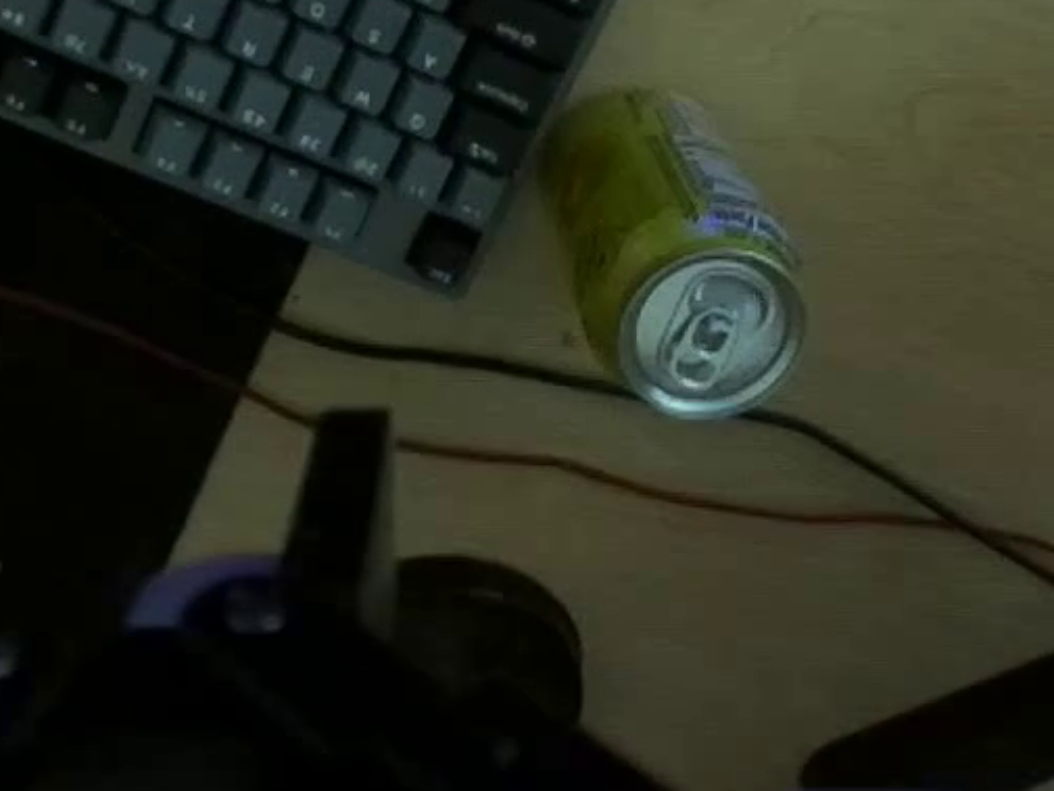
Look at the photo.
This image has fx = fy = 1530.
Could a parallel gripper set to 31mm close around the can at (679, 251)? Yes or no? No.
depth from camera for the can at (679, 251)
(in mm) 429mm.
